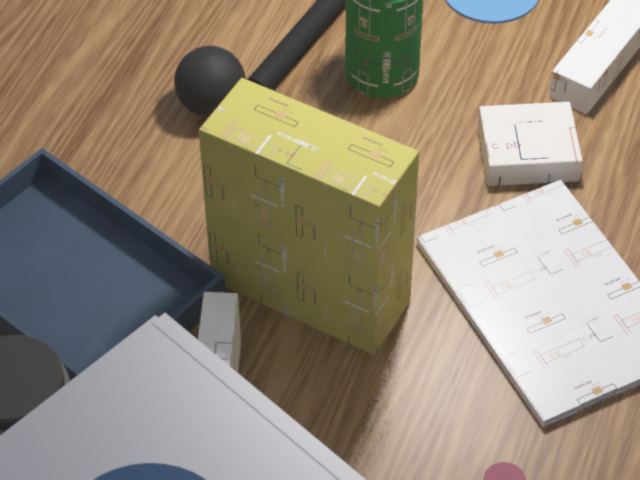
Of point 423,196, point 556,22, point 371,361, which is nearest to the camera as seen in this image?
point 371,361

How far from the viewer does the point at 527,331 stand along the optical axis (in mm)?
1505

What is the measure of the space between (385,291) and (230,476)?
1.070 feet

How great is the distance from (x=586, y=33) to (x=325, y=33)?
0.253 m

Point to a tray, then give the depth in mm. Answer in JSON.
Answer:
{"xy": [87, 265], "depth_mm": 1560}

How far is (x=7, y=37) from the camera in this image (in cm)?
174.1

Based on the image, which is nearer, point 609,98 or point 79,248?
point 79,248

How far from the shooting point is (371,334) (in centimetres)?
148.1

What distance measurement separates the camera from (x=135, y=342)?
48.79 inches

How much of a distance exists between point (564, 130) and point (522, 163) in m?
0.057

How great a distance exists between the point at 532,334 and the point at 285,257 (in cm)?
22.0

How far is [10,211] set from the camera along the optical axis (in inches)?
62.93

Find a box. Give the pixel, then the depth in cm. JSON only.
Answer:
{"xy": [529, 143], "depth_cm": 161.3}

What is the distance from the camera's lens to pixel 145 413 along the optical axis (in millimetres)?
1202

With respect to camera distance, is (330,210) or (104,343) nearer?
(330,210)

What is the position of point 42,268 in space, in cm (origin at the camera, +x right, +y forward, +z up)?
(-24.2, 155.8, -2.5)

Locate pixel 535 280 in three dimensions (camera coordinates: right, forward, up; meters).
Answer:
(0.186, 1.539, -0.035)

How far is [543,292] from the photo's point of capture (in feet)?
5.022

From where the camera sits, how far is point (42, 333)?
4.966 ft
